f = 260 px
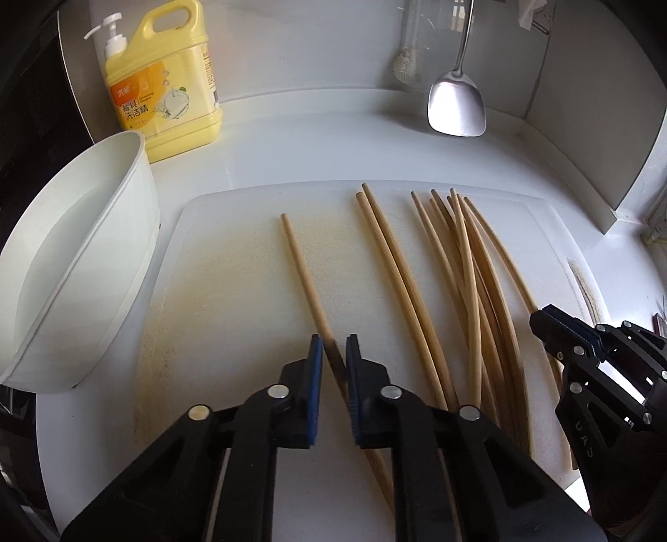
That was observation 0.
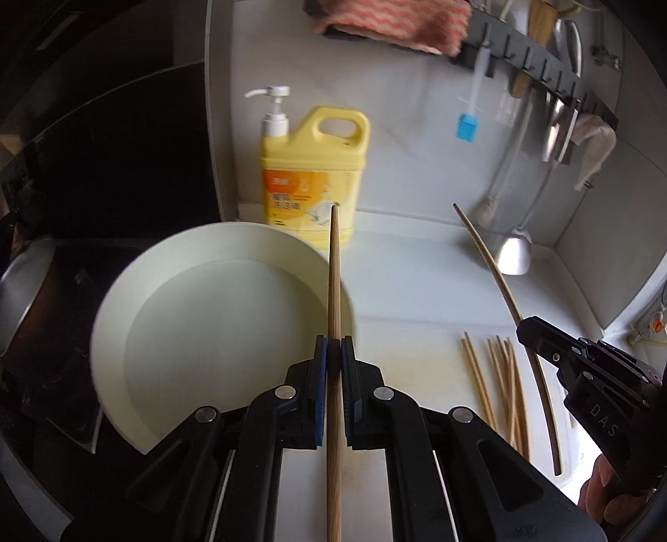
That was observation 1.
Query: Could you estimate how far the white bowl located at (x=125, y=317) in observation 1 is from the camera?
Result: About 23.9 centimetres
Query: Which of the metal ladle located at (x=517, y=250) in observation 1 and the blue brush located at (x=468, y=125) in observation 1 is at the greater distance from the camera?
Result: The metal ladle
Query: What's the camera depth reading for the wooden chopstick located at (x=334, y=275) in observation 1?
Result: About 15.4 centimetres
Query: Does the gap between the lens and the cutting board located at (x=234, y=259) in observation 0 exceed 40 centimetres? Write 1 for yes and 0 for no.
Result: 0
